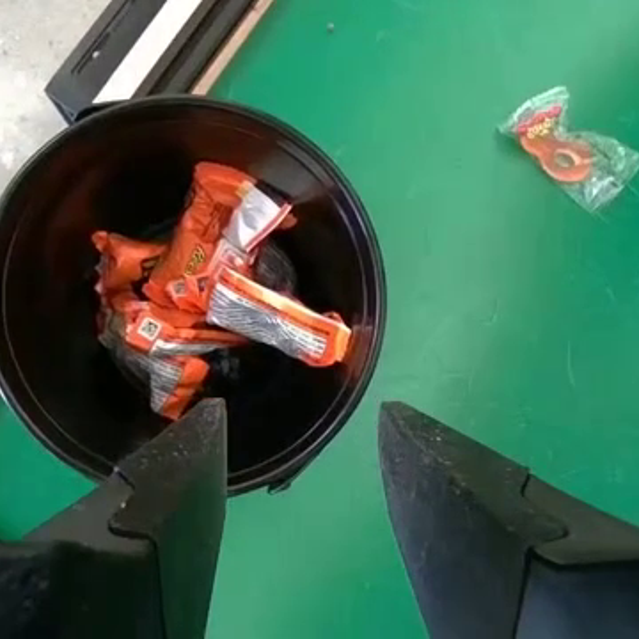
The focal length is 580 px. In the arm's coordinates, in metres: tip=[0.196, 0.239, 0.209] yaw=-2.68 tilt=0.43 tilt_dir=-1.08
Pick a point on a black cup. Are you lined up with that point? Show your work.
Black cup: pixel (36, 265)
Spot straight below the gripper: (281, 393)
Gap right in the image ≈ -0.103 m
Gap up in the image ≈ 0.054 m
Image right, in the arm's axes = (cos(yaw), sin(yaw)) = (cos(-2.68), sin(-2.68)) = (-0.895, -0.445)
Image up, in the arm's axes = (-sin(yaw), cos(yaw)) = (0.445, -0.895)
Move = gap right × image right + gap up × image up = -0.103 × (-0.895, -0.445) + 0.054 × (0.445, -0.895) = (0.116, -0.002) m
Goal = tip + move = (0.196, 0.239) + (0.116, -0.002) = (0.312, 0.237) m
Distance to move = √(0.116² + (-0.002)²) = 0.116 m
Lined up (within 0.02 m)? 0.116 ≥ 0.02, so no
